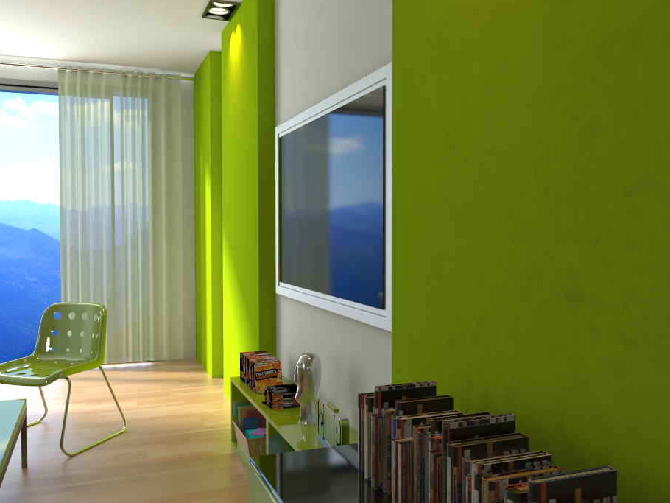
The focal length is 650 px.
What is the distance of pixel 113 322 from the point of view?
5.76 m

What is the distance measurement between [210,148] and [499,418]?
4326 mm

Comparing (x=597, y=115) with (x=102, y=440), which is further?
(x=102, y=440)

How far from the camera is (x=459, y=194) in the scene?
170cm

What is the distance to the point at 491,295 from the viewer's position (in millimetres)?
1569

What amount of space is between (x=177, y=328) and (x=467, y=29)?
4819 millimetres

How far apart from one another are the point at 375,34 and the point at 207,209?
3230 millimetres

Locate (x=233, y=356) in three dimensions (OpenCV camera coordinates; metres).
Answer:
(-0.70, 0.72, 4.51)

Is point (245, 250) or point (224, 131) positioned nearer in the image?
point (245, 250)

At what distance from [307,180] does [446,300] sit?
4.94 feet

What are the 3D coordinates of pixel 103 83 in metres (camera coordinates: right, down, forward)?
(-2.00, -1.45, 5.66)

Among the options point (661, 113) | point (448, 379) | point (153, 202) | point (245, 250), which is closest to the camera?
point (661, 113)

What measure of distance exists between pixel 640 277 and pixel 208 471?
2628mm

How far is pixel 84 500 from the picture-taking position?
9.55ft

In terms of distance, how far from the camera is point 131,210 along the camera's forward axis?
5769 mm

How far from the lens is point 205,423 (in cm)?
406

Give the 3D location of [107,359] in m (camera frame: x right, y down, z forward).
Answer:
(-1.98, 0.95, 5.73)

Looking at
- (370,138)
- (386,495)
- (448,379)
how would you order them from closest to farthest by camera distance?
1. (386,495)
2. (448,379)
3. (370,138)

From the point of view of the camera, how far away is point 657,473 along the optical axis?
3.64 feet

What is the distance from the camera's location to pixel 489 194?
1569mm

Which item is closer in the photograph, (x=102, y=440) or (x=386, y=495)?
(x=386, y=495)

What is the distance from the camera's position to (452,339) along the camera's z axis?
1.74 m

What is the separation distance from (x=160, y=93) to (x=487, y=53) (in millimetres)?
4787
